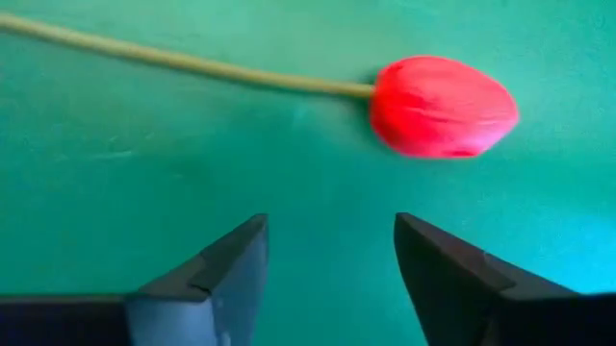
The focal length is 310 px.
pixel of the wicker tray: not in this picture
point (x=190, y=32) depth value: 4.6 inches
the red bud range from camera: 4.4 inches
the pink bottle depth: can't see any pink bottle
